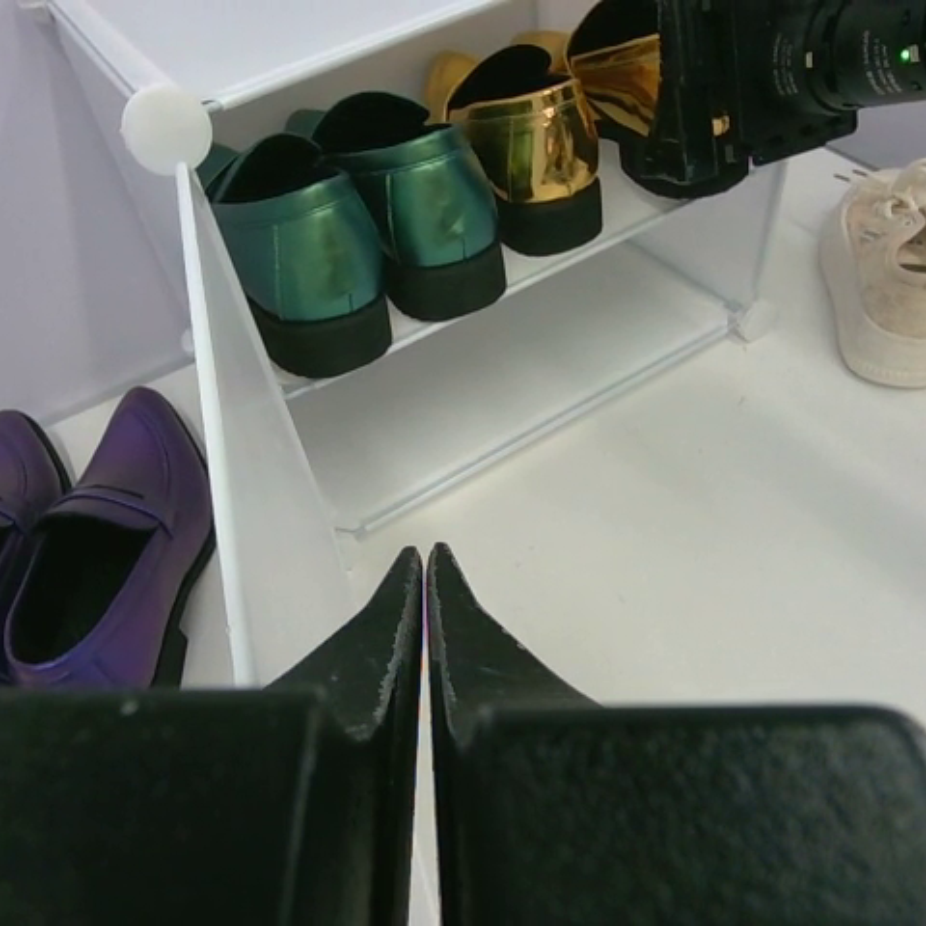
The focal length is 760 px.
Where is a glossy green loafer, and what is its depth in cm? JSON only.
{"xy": [419, 178], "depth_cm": 42.2}
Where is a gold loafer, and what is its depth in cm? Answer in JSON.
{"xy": [521, 114], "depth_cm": 46.2}
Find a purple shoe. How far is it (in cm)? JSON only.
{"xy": [128, 541], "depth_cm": 49.5}
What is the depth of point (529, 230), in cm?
49.8
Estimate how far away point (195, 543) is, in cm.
53.9
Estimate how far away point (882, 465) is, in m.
0.545
